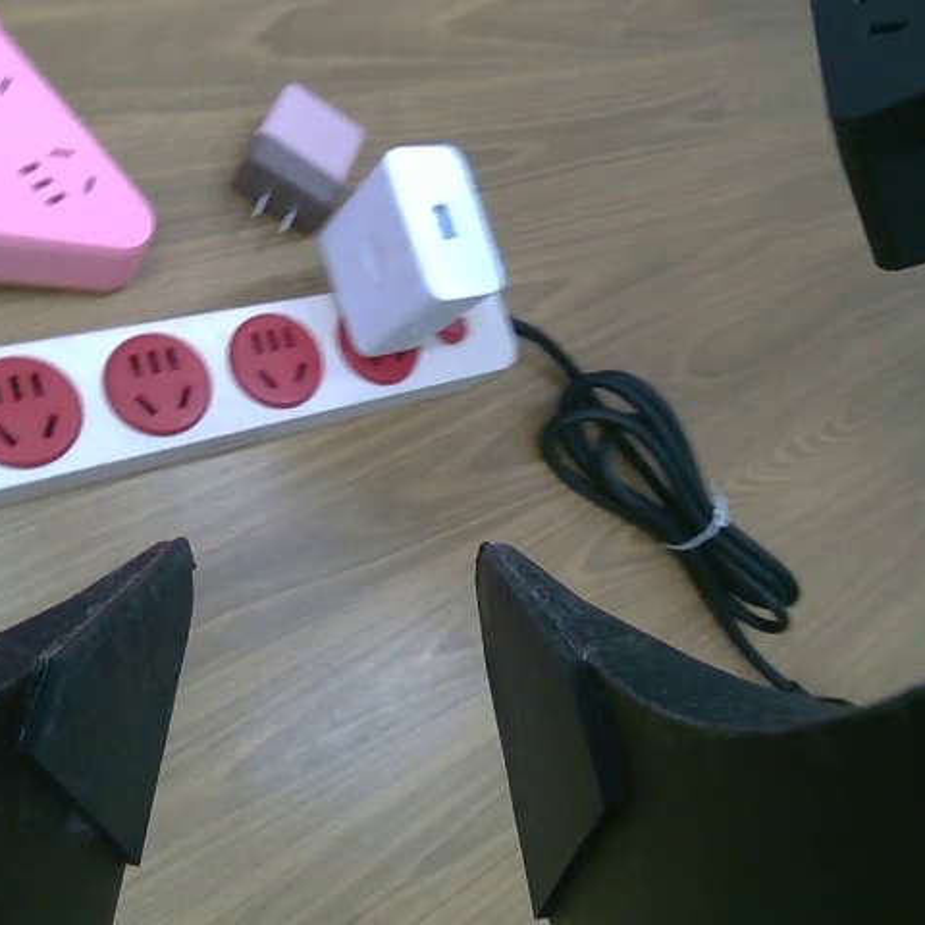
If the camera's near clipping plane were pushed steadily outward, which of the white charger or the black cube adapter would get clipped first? the black cube adapter
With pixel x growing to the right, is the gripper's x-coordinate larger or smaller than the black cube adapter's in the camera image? smaller
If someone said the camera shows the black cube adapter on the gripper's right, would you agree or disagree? agree
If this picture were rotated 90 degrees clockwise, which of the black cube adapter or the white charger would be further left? the white charger
